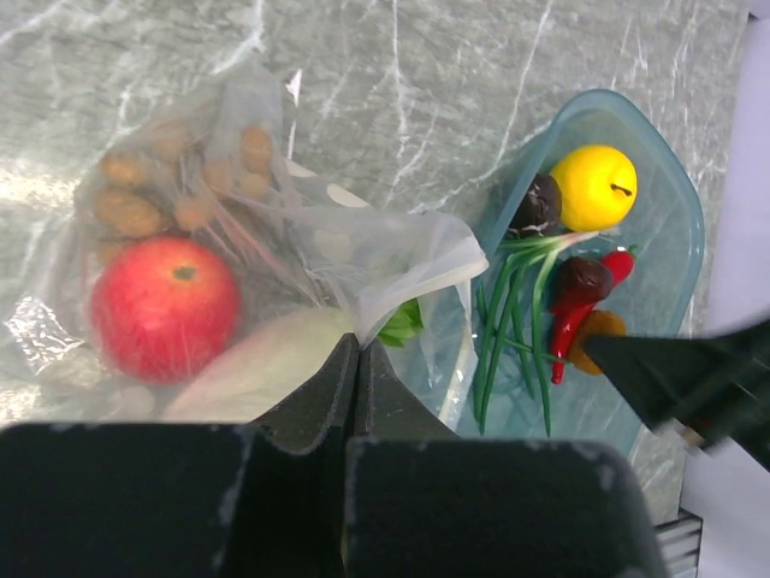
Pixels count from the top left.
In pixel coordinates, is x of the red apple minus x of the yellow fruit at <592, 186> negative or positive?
negative
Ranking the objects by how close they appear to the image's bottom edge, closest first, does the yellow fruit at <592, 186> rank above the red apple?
no
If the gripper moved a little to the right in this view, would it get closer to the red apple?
no
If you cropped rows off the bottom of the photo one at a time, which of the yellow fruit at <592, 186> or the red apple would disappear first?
the red apple
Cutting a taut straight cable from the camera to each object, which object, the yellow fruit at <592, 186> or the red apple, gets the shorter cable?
the red apple
